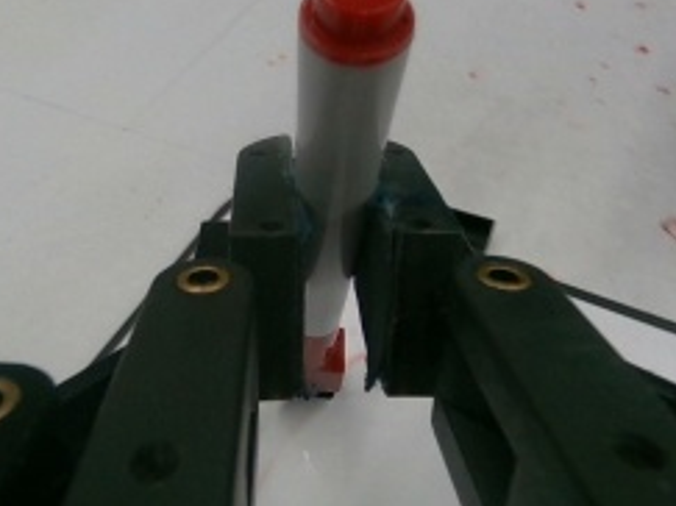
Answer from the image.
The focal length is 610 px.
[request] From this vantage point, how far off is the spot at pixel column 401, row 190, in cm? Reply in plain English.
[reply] From where the picture was taken, the spot at pixel column 401, row 190 is about 9.6 cm away.
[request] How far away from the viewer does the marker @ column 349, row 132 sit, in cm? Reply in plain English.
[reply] From where the picture was taken, the marker @ column 349, row 132 is about 8.1 cm away.
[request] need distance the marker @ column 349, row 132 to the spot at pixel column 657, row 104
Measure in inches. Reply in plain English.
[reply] As the crow flies, the marker @ column 349, row 132 to the spot at pixel column 657, row 104 is 7.8 in.
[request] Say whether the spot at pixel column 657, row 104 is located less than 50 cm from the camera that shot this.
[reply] Yep
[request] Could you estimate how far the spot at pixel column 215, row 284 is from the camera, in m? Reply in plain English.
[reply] The distance between the lens and the spot at pixel column 215, row 284 is 0.076 m.
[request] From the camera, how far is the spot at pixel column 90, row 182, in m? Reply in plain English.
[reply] In this image, the depth of the spot at pixel column 90, row 182 is roughly 0.208 m.
